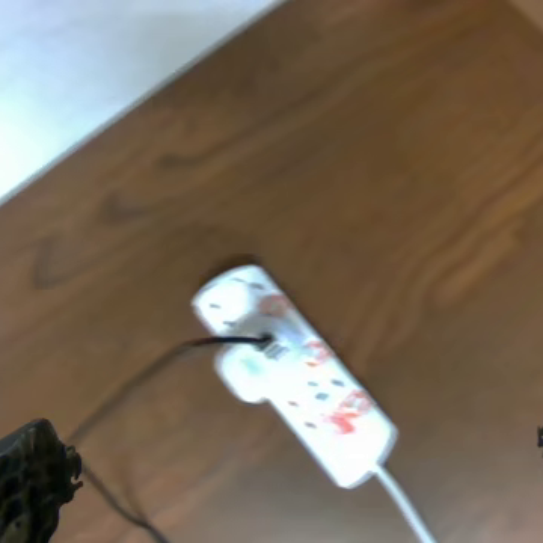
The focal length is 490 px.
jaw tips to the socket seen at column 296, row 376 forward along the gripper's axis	27 centimeters
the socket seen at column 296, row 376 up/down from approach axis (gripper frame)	down by 19 centimeters
